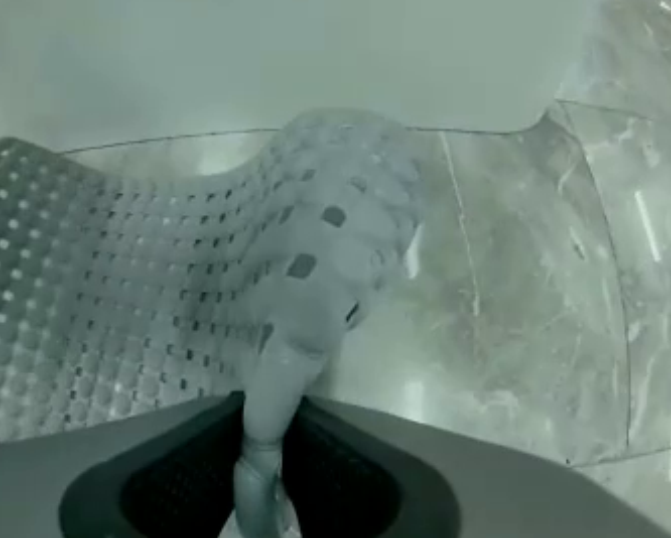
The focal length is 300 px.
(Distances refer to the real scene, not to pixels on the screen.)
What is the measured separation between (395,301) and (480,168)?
16.8 centimetres

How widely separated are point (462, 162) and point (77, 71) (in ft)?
1.440

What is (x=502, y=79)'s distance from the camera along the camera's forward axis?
0.827ft

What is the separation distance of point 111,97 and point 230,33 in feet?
0.602

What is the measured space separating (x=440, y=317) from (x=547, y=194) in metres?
0.176

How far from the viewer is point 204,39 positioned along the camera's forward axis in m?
0.213

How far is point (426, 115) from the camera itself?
0.993 feet

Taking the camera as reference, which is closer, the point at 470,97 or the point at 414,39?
the point at 414,39

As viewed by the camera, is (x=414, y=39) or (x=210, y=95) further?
(x=210, y=95)

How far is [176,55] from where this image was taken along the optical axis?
225mm

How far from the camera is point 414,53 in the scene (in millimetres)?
234

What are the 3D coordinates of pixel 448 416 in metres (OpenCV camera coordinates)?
(0.094, 0.118, 0.237)

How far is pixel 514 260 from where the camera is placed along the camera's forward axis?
0.273m

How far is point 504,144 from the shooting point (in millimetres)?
310

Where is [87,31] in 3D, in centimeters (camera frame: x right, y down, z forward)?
(-22.8, -23.3, 17.9)

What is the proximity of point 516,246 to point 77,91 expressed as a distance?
51.5 cm

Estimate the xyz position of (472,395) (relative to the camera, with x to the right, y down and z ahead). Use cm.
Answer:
(11.4, 10.3, 24.1)

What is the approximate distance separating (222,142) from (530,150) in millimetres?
356

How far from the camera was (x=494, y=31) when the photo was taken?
20.6cm

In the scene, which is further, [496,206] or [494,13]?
[496,206]

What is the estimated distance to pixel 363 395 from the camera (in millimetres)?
245
